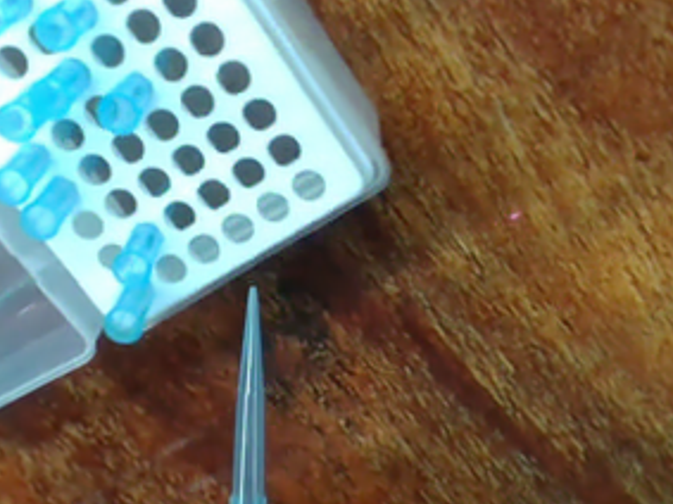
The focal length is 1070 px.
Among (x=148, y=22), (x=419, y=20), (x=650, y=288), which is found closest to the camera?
(x=148, y=22)

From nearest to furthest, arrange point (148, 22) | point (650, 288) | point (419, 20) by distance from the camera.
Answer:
point (148, 22), point (419, 20), point (650, 288)

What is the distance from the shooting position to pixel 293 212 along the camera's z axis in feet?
0.851

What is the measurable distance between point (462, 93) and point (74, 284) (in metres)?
0.120

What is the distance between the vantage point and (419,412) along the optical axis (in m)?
0.349

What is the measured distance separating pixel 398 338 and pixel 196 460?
8.2 cm

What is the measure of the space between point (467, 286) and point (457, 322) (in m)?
0.013

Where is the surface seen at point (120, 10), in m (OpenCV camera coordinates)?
(-0.049, -0.054, 0.240)

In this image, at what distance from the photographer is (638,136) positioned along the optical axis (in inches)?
12.20

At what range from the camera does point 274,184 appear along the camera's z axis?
0.257 metres

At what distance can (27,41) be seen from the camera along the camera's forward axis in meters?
0.242

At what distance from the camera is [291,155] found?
0.257 metres

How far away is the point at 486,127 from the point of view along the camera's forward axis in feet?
1.017

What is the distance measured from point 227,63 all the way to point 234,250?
0.151 feet

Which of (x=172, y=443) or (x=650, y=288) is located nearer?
(x=650, y=288)

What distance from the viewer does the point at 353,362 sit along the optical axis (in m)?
0.342

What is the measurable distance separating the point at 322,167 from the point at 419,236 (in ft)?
0.251

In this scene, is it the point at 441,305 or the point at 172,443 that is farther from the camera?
the point at 172,443

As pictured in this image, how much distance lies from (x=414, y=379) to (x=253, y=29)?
0.143 m

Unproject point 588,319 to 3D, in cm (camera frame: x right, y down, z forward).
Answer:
(7.7, 2.1, 33.4)

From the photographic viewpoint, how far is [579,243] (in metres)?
0.324

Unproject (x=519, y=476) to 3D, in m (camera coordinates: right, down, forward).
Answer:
(0.060, 0.074, 0.357)

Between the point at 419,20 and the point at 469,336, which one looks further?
the point at 469,336
